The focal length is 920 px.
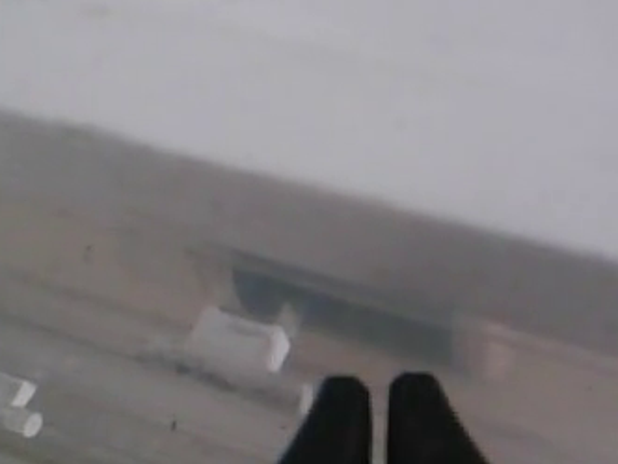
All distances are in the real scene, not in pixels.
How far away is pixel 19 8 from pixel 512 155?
6.7cm

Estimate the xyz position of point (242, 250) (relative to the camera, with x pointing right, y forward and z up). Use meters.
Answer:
(-0.008, 0.110, -0.002)

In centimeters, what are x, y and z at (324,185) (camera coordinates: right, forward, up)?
(0.2, 9.4, 0.5)

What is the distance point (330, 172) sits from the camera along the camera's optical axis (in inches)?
3.70

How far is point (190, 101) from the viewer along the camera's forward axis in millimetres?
103

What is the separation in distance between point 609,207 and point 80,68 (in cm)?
6.3

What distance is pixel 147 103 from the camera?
104 mm

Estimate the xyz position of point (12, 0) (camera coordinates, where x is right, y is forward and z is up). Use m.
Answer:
(-0.038, 0.120, 0.029)

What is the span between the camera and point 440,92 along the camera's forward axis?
0.096 meters

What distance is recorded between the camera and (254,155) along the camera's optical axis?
3.83 inches

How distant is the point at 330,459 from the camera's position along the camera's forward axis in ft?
0.306

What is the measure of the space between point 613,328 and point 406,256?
2.2 centimetres

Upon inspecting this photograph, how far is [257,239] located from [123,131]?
1.9 cm

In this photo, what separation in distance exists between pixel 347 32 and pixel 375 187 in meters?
0.024

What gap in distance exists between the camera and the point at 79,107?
0.349 feet

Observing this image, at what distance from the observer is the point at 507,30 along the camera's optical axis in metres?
0.102

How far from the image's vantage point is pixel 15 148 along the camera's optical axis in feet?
0.376
